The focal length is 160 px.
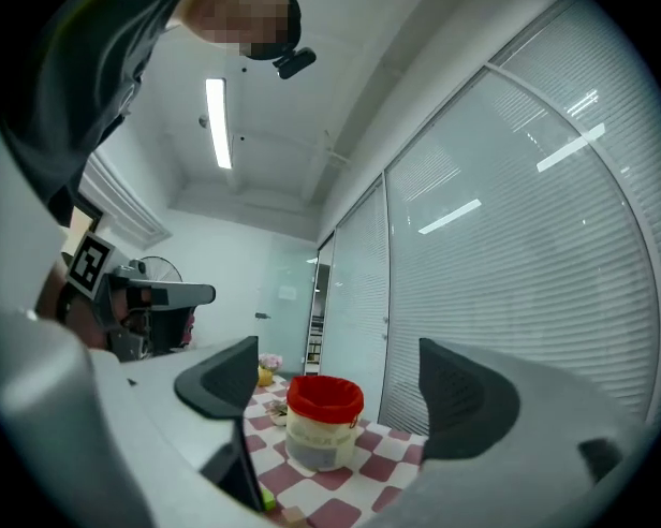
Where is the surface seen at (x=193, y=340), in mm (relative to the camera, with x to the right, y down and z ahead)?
(-2145, 1210, 1951)

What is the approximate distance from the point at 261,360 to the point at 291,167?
282.4 cm

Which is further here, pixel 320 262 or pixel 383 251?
pixel 320 262

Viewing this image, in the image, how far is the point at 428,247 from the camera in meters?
0.72

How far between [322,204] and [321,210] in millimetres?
159

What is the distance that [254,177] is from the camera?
2.73 metres

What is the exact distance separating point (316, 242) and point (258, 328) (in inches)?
73.22

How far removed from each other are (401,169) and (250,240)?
2555mm

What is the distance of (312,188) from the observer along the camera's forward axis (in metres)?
2.77

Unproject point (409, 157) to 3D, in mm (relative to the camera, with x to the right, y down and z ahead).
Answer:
(548, -743, 929)

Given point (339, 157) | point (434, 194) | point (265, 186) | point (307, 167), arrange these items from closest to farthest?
point (434, 194), point (339, 157), point (307, 167), point (265, 186)

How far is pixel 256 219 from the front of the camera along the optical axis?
2.82m

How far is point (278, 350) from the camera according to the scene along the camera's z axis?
2351 mm

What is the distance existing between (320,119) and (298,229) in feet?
6.19

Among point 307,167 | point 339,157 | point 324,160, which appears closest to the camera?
point 339,157

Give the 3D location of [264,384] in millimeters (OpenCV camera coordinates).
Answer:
(-297, 544, 600)

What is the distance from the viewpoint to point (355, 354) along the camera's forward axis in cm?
111.6

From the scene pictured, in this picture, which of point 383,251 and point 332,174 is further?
point 332,174

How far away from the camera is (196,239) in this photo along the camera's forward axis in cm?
235.3

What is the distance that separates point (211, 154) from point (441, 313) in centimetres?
357.4

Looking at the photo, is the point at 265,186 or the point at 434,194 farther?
the point at 265,186

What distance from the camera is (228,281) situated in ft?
7.76

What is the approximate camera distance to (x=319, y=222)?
3246 mm
